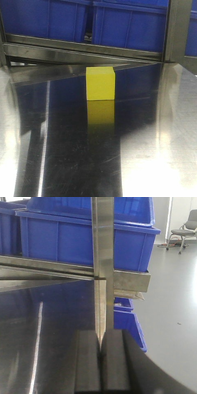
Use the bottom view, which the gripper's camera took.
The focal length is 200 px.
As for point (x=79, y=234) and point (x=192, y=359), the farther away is point (x=192, y=359).
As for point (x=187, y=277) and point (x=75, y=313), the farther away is point (x=187, y=277).
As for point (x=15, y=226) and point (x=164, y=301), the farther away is point (x=164, y=301).
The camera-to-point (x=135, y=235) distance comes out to 0.64 m.
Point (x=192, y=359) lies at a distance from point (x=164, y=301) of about 0.90 m.
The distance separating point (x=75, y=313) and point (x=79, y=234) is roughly 0.32 m.
